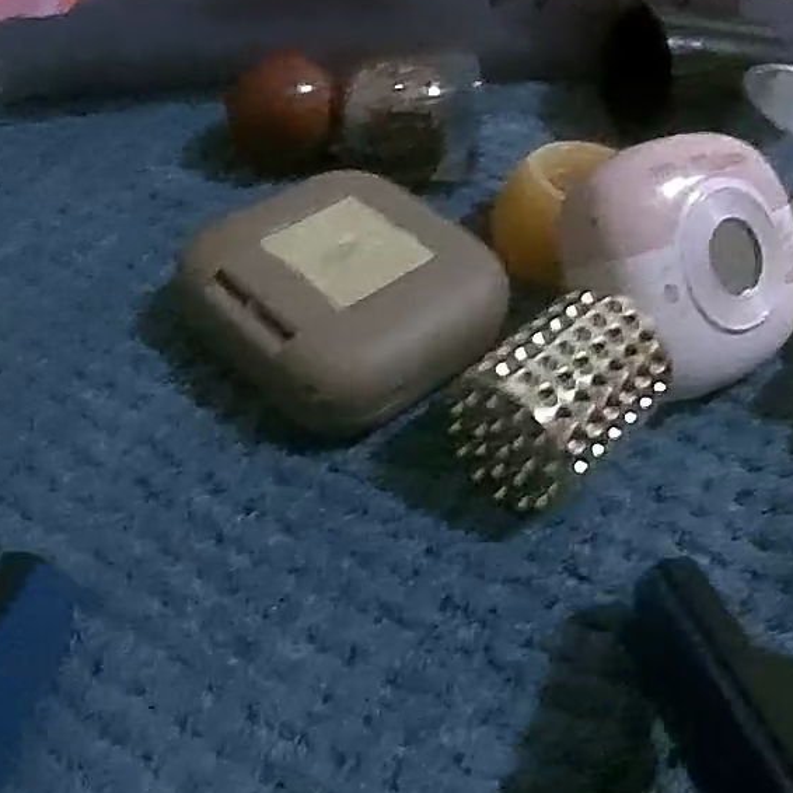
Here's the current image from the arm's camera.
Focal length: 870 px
If a cover slid in from the right edge of the image, would the studded metal cylinder at column 555, row 405 be hidden before or after the red-capped jar?
Before.
If someone pokes the left side of the red-capped jar from the camera's perspective, does it slide closer or farther with respect to the studded metal cylinder at column 555, row 405?
Closer.
